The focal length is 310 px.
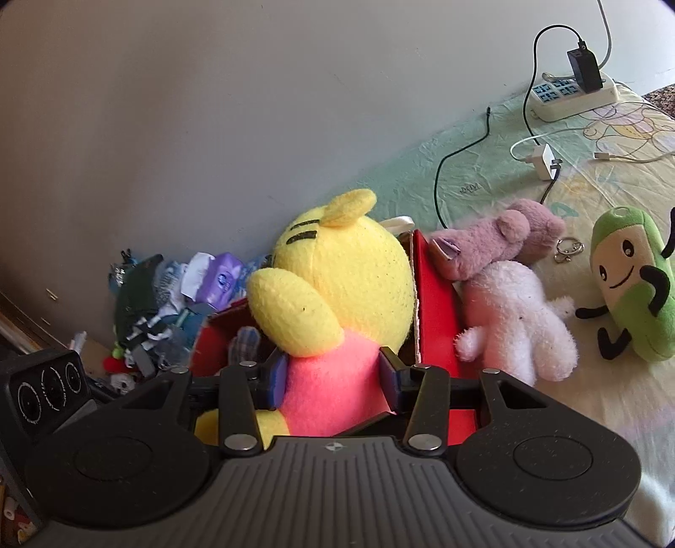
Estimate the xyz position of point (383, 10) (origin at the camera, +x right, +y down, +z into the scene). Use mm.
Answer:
(82, -454, 397)

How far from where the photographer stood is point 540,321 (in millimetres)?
184

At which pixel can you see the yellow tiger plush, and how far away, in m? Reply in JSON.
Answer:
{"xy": [342, 274], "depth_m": 0.122}

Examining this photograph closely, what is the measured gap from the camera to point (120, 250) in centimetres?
87.7

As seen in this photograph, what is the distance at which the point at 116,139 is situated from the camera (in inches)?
23.17

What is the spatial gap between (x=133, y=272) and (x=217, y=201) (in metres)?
0.305

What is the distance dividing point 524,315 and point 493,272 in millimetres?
50

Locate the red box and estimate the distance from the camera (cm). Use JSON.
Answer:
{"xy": [435, 304], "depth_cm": 20.6}

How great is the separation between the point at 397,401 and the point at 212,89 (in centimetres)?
64.9

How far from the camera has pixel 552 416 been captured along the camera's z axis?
56 mm

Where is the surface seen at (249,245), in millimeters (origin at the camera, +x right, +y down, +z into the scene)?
(-234, -76, 826)

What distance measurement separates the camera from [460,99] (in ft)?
1.657

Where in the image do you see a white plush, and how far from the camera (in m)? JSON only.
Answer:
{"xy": [515, 321], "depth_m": 0.194}

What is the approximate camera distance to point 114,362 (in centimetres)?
80.3

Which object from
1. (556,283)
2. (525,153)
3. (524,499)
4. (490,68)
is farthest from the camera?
(490,68)

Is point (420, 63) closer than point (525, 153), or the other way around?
point (525, 153)

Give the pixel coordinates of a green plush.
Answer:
[629,291]

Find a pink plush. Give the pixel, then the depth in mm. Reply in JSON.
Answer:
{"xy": [498, 245], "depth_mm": 226}

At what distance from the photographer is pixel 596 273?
190 mm

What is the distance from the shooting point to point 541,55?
0.396 meters

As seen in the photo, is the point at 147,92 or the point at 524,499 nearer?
the point at 524,499

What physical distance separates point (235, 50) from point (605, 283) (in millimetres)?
648

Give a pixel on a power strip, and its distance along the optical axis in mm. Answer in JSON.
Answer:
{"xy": [574, 97], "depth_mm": 319}
